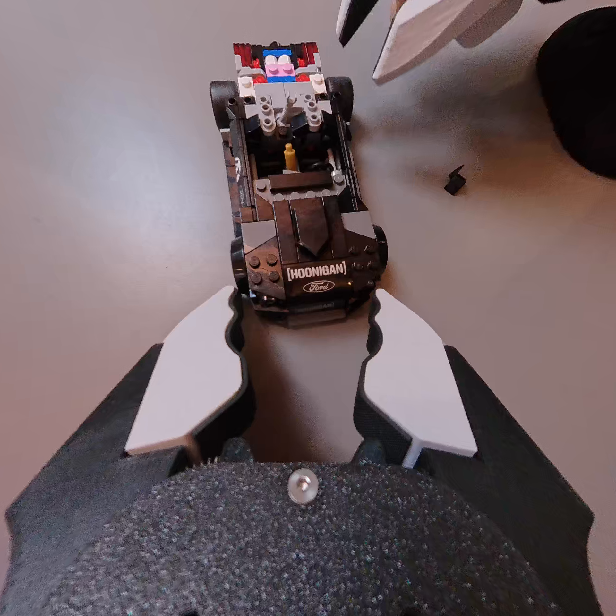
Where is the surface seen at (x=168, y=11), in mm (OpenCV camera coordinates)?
(-92, -195, 170)

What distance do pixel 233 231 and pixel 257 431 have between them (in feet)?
0.36

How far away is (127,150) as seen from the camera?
0.502ft

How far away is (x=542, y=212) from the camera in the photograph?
0.17m

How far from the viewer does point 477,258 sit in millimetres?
165

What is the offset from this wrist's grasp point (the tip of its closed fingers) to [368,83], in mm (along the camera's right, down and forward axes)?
(42, -145, 34)

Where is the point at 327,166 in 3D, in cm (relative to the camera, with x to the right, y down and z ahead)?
(1.1, -7.8, 14.3)

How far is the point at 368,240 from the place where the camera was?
0.13 metres

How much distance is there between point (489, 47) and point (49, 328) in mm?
343

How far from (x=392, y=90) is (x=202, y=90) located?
4.98 inches

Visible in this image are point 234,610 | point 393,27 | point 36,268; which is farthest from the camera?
point 36,268

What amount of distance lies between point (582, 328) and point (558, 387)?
0.04 meters

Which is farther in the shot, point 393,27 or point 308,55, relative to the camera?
point 308,55

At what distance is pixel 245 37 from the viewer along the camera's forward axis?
0.568 ft

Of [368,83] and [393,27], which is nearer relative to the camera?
[393,27]

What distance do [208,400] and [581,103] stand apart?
0.948ft

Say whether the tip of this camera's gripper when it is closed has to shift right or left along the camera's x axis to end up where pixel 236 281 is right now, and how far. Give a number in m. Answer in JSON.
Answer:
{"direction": "left", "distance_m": 0.033}

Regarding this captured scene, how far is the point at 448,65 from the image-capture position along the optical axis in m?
0.19

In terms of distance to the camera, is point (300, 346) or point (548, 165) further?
point (548, 165)

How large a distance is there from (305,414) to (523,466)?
9.9cm

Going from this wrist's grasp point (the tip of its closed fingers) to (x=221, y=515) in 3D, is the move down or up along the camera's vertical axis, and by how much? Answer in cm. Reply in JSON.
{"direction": "down", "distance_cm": 4.6}

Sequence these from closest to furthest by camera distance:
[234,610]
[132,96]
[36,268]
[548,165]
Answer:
[234,610] → [36,268] → [132,96] → [548,165]

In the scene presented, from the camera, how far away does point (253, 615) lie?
36 millimetres

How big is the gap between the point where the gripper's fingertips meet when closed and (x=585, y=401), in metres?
0.18

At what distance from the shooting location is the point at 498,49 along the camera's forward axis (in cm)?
19.3

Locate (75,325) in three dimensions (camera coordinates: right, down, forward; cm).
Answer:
(-12.1, 0.9, 13.5)

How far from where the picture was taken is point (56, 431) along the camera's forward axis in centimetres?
12.6
